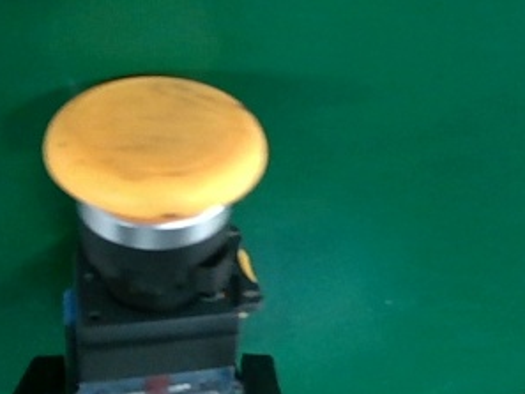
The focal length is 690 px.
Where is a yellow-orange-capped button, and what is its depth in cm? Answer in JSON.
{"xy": [147, 149], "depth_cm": 11.6}
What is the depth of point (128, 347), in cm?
12.5
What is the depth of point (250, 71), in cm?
13.9
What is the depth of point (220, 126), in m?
0.122
